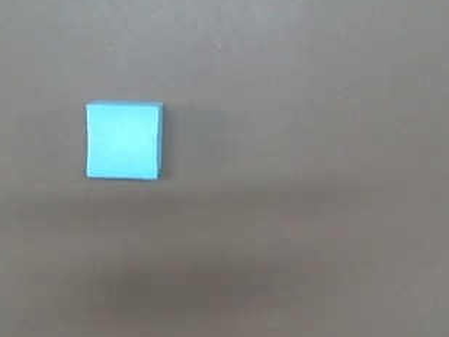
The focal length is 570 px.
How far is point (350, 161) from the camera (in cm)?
53.6
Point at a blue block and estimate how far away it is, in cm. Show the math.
Pixel: (125, 130)
Edges: (124, 102), (124, 177)
Span in pixels = 177 - 102 = 75 px
Real span ≈ 6.3 cm
Distance = focal length * real span / span in pixels = 570 * 6.3 / 75 = 47.9 cm
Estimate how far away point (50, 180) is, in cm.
53.4
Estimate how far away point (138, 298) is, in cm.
56.0
